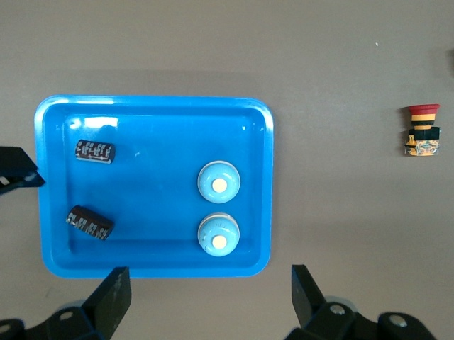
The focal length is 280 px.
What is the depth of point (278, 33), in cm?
40.7
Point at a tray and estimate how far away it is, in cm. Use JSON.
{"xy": [164, 137], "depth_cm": 41.2}
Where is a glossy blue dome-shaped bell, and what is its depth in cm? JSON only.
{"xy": [218, 180], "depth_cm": 38.0}
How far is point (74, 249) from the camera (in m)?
0.42
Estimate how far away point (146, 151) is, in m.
0.41
